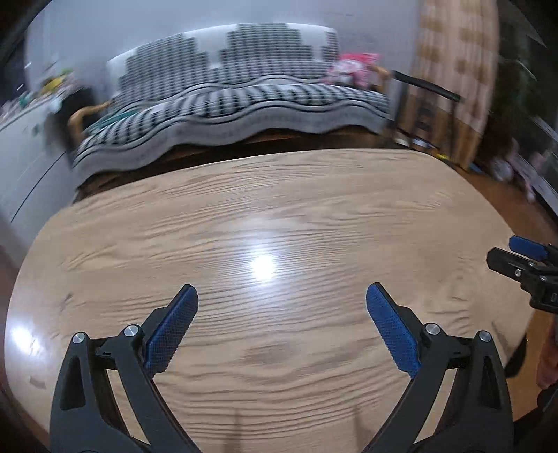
| the black-and-white patterned cover seen at column 230, row 101 camera range (centimetres) | 76.3 |
| the light wooden table seen at column 279, row 194 camera range (centimetres) | 34.0 |
| the black chair seen at column 423, row 104 camera range (centimetres) | 79.3 |
| the spot at column 394, row 244 camera range (centimetres) | 26.5 |
| the spot at column 257, row 117 camera range (centimetres) | 80.2 |
| the spot at column 209, row 310 camera range (centimetres) | 20.7 |
| viewer distance to the spot at column 150, row 80 (centimetres) | 90.9 |
